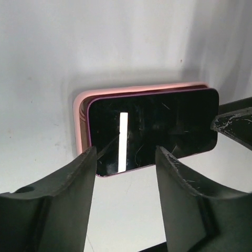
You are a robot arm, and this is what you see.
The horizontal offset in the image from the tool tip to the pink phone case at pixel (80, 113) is 0.036 meters left.
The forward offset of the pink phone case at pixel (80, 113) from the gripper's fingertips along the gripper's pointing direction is 0.031 meters.
